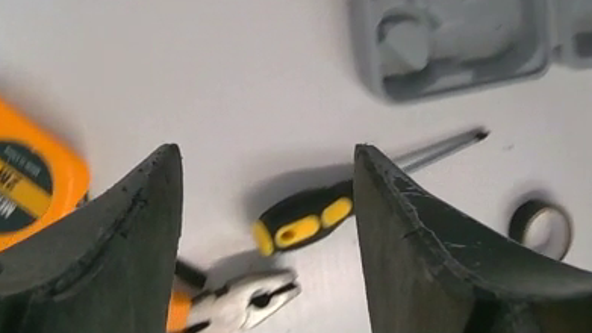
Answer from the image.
Suppose someone pokes the tape measure so it slides right in the picture; does it go toward the centre or away from the centre of the frame?
toward the centre
To protect a centred gripper from the tape measure, on which side should a bumper pad go, right or left?
left
